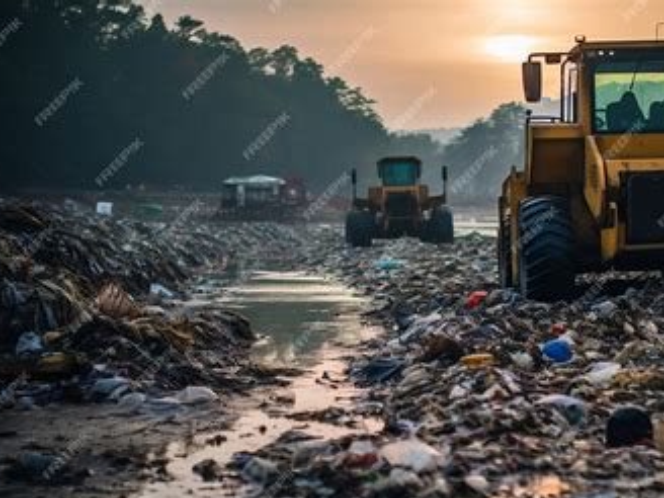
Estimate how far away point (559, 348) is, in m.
8.00
